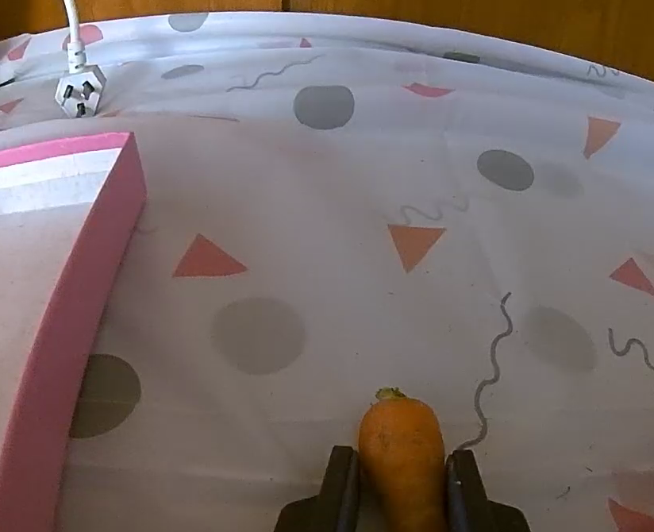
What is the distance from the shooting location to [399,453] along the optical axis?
0.106m

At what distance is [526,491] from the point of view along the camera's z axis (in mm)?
114

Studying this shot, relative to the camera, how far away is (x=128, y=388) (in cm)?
13.1

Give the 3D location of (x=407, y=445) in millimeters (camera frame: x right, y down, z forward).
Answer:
(18, 42, 107)

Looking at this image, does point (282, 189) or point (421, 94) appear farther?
point (421, 94)

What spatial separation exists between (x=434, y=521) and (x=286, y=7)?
389 millimetres

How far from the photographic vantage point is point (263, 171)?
0.218m

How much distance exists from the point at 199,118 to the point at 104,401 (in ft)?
0.511

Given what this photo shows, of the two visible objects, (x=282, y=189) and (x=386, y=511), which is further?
(x=282, y=189)

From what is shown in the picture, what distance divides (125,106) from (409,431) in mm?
267

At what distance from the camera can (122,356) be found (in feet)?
0.458

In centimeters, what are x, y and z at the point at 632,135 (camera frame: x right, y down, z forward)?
(18.6, -9.0, 25.7)

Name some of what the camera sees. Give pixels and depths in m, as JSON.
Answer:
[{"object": "orange carrot", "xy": [409, 488], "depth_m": 0.102}, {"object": "pink-rimmed tray", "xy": [83, 323], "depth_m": 0.132}]

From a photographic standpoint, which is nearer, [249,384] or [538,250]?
[249,384]

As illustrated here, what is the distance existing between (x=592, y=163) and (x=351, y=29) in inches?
8.20

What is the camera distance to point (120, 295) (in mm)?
158

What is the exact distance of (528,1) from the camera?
347 millimetres

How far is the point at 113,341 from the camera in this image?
0.144 m
